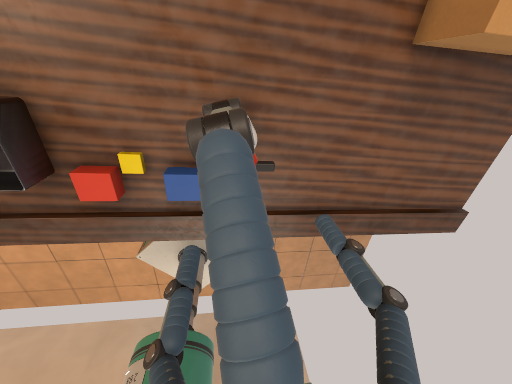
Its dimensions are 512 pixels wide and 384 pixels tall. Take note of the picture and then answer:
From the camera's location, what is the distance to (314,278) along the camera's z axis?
2.198 meters

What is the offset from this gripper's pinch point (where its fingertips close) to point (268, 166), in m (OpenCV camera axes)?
(0.022, -0.044, 0.099)

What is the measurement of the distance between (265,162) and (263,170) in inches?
0.43

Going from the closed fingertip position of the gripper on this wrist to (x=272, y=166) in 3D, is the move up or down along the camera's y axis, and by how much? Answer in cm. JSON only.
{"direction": "up", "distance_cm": 4.4}

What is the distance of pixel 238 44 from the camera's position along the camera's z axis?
41.9cm

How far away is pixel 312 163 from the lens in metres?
0.572

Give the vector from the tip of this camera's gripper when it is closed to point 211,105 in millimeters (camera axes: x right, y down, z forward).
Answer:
(-15, -50, -81)

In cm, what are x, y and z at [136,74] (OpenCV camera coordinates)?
(-24.4, -24.0, 42.4)

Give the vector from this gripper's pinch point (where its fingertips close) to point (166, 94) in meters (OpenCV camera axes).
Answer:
(-0.188, -0.221, 0.272)

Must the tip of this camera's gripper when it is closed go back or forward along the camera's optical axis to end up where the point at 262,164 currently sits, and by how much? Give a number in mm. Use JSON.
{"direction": "forward", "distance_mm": 97}

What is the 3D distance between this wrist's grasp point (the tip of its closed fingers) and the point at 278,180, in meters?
0.418

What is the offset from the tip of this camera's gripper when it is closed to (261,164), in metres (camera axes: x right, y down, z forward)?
(0.013, -0.046, 0.097)

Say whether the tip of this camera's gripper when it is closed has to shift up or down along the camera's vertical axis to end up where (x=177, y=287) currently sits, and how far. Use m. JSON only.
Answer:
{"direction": "down", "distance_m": 0.061}

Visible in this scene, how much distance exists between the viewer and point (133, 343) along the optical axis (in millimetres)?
1976

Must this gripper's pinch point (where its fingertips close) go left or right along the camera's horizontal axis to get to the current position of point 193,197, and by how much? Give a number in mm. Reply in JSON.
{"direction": "left", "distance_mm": 155}

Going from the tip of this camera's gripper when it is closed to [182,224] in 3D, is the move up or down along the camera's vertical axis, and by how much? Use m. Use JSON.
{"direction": "down", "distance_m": 0.083}

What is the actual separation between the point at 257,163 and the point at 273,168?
0.023m

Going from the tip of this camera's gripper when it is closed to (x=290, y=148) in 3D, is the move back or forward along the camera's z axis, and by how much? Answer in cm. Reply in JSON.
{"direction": "forward", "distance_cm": 36.7}

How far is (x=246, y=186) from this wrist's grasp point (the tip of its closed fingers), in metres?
0.128

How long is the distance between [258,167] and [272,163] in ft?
0.064
